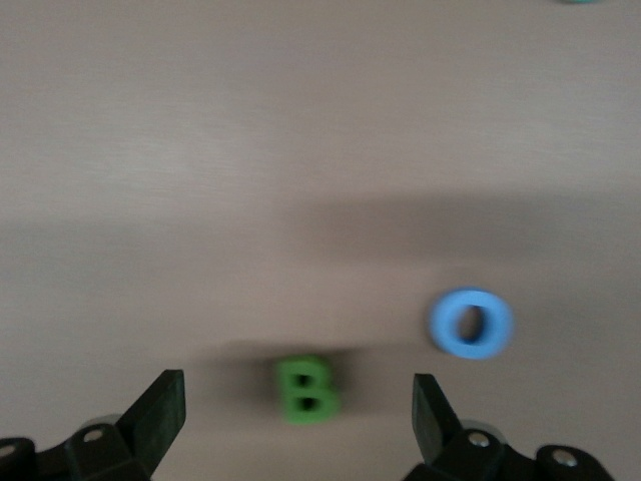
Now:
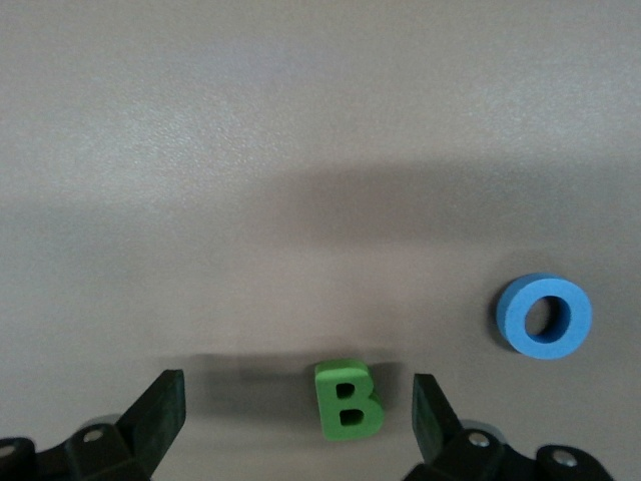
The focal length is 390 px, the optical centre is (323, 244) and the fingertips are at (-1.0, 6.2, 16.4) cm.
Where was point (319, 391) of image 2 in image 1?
[282, 381]
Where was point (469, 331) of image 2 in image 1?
[408, 333]
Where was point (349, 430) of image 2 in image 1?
[307, 416]
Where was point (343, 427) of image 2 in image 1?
[302, 413]
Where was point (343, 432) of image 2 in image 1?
[302, 417]
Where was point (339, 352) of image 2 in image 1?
[300, 349]
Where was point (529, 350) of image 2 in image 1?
[457, 350]
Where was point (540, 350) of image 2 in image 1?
[467, 350]
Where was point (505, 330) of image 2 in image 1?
[437, 333]
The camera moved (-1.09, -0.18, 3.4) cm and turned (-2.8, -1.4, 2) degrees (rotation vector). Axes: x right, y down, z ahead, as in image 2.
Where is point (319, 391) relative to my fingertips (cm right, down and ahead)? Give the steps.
In image 1: (282, 381)
Lens distortion: small
Without the rotation = (282, 381) rotated by (2.8, 1.4, -2) degrees = (297, 361)
Disparity in y = 361 - 391 = -30 px
Pixels from centre = 361 - 244 = 117 px
Depth = (focal length * move down - pixels from centre * move ahead) / disparity = (390 * (-0.18) - 117 * 3.4) / (-30) = (-70.2 - 397.8) / (-30) = -468 / (-30) = 15.6 cm
Right of the camera = (x - centre x) * depth / focal length = (319 - 323) * 15.6 / 390 = -0.2 cm
Down from the camera = (y - centre y) * depth / focal length = (391 - 244) * 15.6 / 390 = 5.9 cm
Offset = (right, down, depth) - fingertips = (-0.2, 5.9, 15.6) - (-1.0, 6.2, 16.4) = (0.8, -0.3, -0.8) cm
Between the fingers? yes
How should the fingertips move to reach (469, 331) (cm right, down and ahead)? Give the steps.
In image 1: (408, 333)
Lens distortion: small
Without the rotation = (408, 333) rotated by (2.8, 1.4, -2) degrees = (420, 310)
Disparity in x = 420 - 469 = -49 px
Pixels from centre = 420 - 323 = 97 px
Depth = (focal length * move right - pixels from centre * move ahead) / disparity = (390 * (-1.09) - 97 * 3.4) / (-49) = (-425.1 - 329.8) / (-49) = -754.9 / (-49) = 15.4 cm
Right of the camera = (x - centre x) * depth / focal length = (469 - 323) * 15.4 / 390 = 5.8 cm
Down from the camera = (y - centre y) * depth / focal length = (331 - 244) * 15.4 / 390 = 3.4 cm
Offset = (right, down, depth) - fingertips = (5.8, 3.4, 15.4) - (-1.0, 6.2, 16.4) = (6.8, -2.8, -1.0) cm
Between the fingers? no
